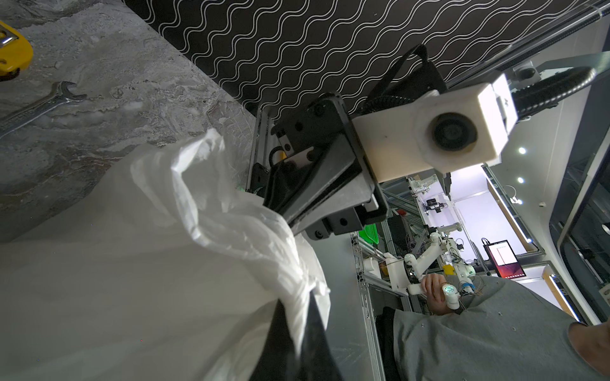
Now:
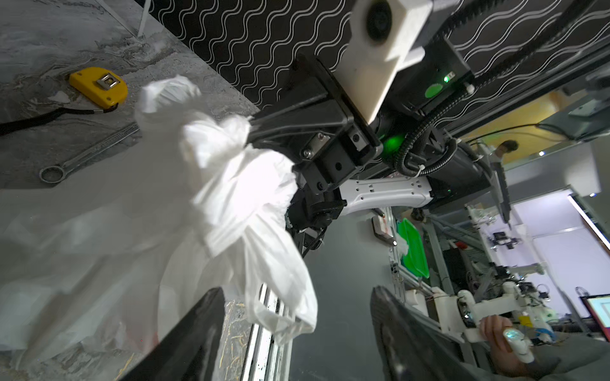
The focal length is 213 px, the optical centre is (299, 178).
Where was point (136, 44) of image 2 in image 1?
out of view
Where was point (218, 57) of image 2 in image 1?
[161, 17]
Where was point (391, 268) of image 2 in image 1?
[351, 241]
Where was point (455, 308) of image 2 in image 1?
[402, 269]
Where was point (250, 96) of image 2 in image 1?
[203, 67]
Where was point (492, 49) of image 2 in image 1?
[446, 35]
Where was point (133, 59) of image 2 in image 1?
[36, 7]
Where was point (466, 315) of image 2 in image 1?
[411, 274]
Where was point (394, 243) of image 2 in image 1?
hidden
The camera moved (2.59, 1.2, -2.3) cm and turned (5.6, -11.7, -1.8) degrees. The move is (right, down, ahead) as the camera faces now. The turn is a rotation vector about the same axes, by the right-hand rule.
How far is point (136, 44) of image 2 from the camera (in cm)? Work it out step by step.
Match in image 1: out of view, so can't triangulate
Depth ≈ 42.6 cm
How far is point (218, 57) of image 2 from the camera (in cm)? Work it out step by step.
Match in image 1: (161, 17)
Lens distortion: small, but non-square pixels can throw off triangulation
Depth ≈ 58.6 cm
